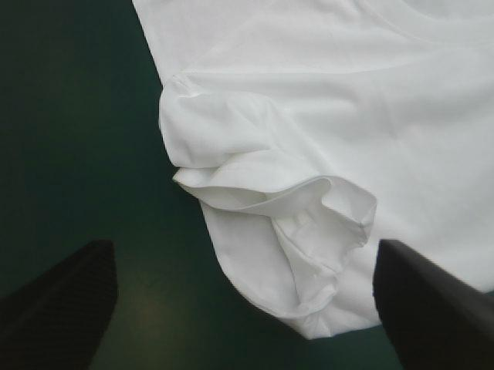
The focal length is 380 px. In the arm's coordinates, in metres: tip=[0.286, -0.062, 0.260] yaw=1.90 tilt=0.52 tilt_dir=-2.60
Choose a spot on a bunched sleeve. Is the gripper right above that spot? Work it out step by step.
Bunched sleeve: pixel (285, 200)
Where the gripper would land: (273, 238)
Offset right in the image ≈ 0.010 m
Offset up in the image ≈ 0.027 m
Image right, in the arm's axes = (cos(yaw), sin(yaw)) = (cos(1.90), sin(1.90)) = (-0.323, 0.946)
Image up, in the arm's axes = (-sin(yaw), cos(yaw)) = (-0.946, -0.323)
Move = offset right × image right + offset up × image up = 0.010 × (-0.323, 0.946) + 0.027 × (-0.946, -0.323) = (-0.029, 0.001) m
New position = tip + move = (0.286, -0.062) + (-0.029, 0.001) = (0.257, -0.061) m
Distance to move = √((-0.029)² + 0.001²) = 0.029 m
Lined up (within 0.02 m)? 0.029 ≥ 0.02, so no
